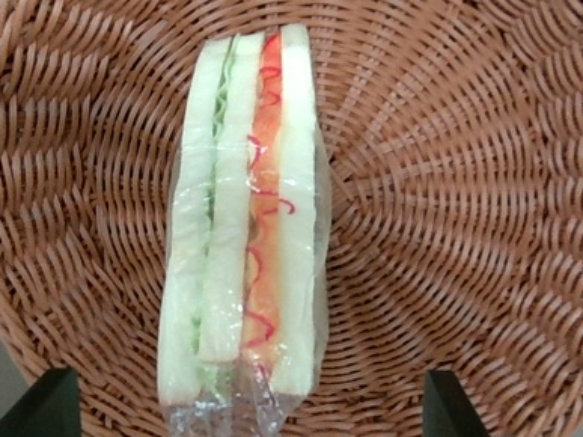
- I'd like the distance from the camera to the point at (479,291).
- Depth: 280 mm.
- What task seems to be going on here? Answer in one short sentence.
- A gripper seems to be picking up or placing a wrapped sandwich.
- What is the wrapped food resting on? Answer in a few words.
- A brown woven wicker surface.
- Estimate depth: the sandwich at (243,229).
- Roughly 193 mm from the viewpoint.
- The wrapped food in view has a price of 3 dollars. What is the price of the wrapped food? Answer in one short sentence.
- The wrapped food costs 3 dollars.
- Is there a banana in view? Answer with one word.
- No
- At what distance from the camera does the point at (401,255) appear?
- Approximately 276 mm.
